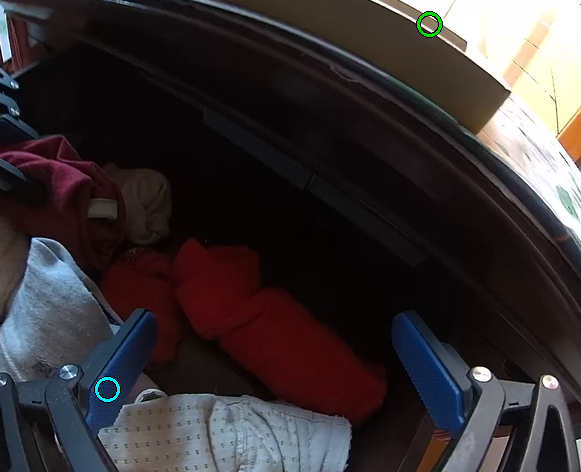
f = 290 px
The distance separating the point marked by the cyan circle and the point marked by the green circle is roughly 38.8 cm.
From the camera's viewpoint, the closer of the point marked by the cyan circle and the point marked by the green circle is the point marked by the cyan circle.
